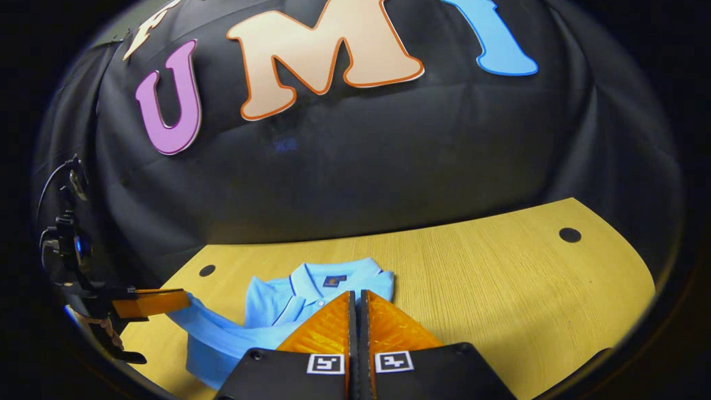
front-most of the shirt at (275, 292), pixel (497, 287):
pixel (497, 287)
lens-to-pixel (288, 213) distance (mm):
462
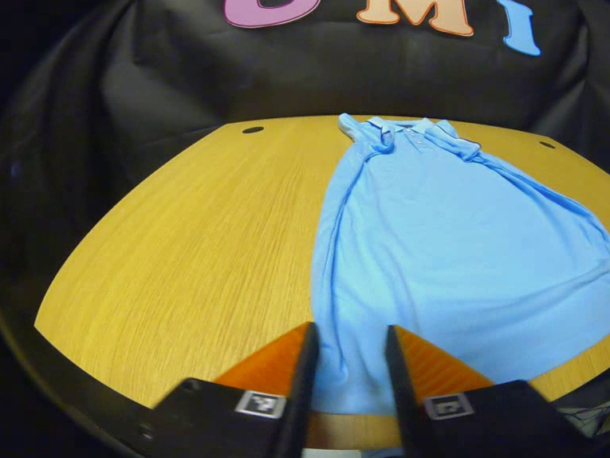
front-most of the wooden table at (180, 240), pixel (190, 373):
pixel (190, 373)
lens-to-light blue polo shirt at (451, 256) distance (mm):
184
